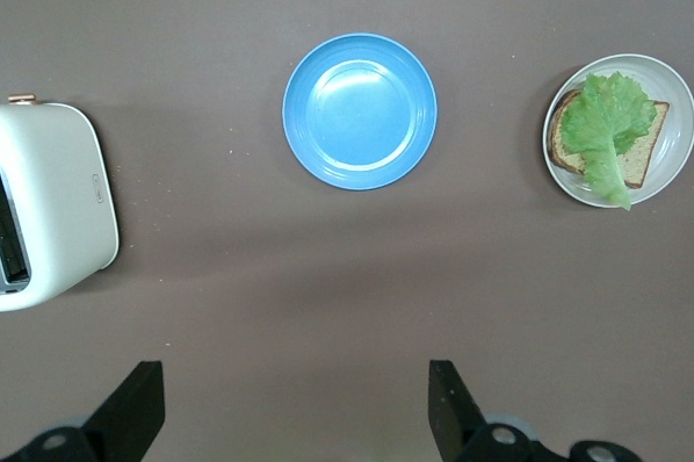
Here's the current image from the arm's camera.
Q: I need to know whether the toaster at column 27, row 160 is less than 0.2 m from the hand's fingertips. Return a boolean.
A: False
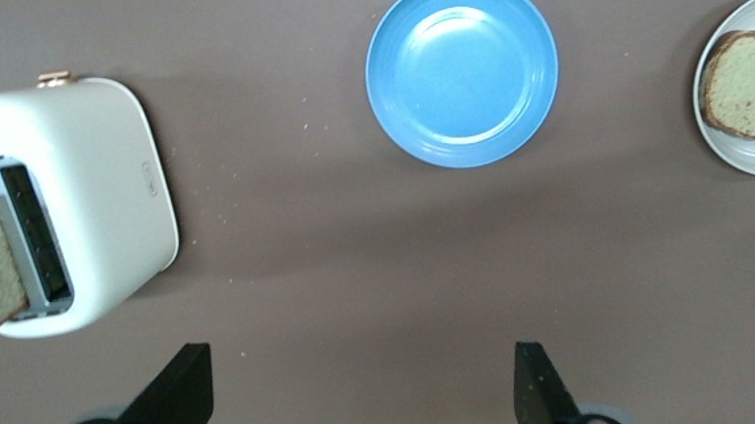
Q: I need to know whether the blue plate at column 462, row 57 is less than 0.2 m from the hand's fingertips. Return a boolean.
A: False
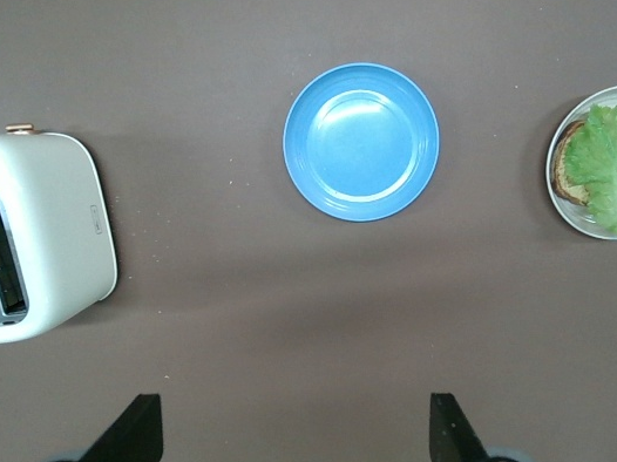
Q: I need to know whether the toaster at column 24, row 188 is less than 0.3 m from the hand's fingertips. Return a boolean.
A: False
